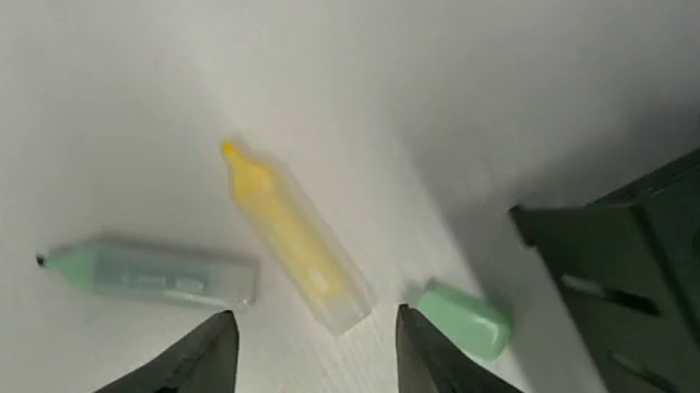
Q: Hauling the yellow marker at (282, 217) over to the green marker at (125, 268), which side of the yellow marker at (282, 217) is the trailing side, left or right?
a) right
b) left
A: a) right
Q: To bring the green marker at (125, 268) within the gripper's grasp, should the gripper travel toward the camera image's right side?
a) yes
b) no
A: b) no
